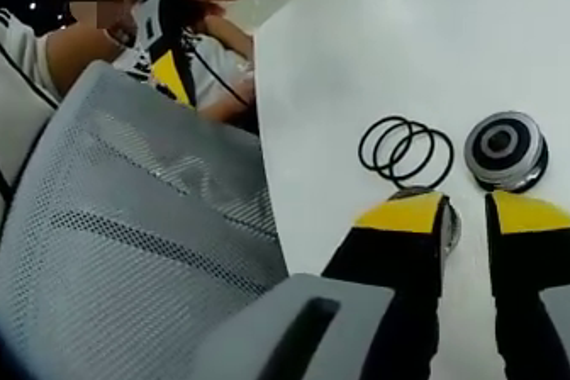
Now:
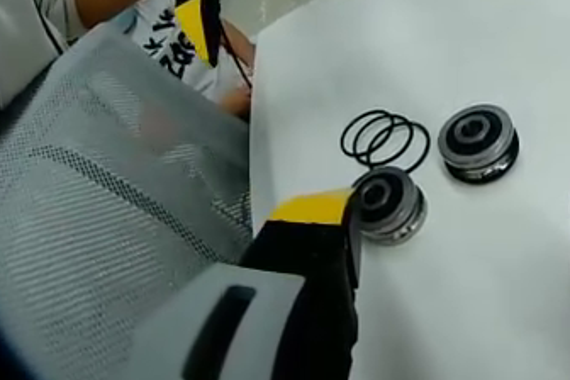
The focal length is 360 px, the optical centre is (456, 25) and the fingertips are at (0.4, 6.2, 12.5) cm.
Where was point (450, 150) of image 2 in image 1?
[478, 164]
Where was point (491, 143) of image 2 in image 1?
[521, 156]
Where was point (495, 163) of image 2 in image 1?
[527, 175]
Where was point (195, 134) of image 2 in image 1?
[206, 160]
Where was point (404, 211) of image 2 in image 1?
[445, 225]
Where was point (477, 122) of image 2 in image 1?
[504, 134]
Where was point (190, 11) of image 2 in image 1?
[165, 65]
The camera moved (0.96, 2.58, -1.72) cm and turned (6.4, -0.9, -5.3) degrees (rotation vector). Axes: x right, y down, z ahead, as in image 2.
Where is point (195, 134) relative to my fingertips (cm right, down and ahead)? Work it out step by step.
Match in image 1: (206, 160)
Lens distortion: noticeable, but triangulation still works here
Without the rotation = (206, 160) rotated by (-6.4, 0.9, 5.3) degrees = (189, 181)
Shift in y = 181 - 134 = 47 px
Pixels from centre = 181 - 25 = 156 px
Depth = (focal length · move down - pixels from centre · move ahead) / shift = (360 · 2.58 - 156 · (-1.72)) / 47 = (928.8 - (-268.32)) / 47 = 1197.12 / 47 = 25.5 cm
Right of the camera ≈ -23.8 cm
Down from the camera ≈ 10.1 cm
From the fingertips = (right, down, depth) - fingertips = (-23.8, 10.1, 25.5) - (0.4, 6.2, 12.5) = (-24.2, 3.9, 13.0) cm
Would the fingertips close on that exact spot? no
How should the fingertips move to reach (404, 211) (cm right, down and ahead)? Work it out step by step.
Match in image 1: (445, 225)
Lens distortion: too large to triangulate
Depth ≈ 15.7 cm
Right of the camera ≈ -2.5 cm
Down from the camera ≈ 9.0 cm
From the fingertips = (right, down, depth) - fingertips = (-2.5, 9.0, 15.7) - (0.4, 6.2, 12.5) = (-2.9, 2.8, 3.2) cm
Would the fingertips close on that exact spot? no
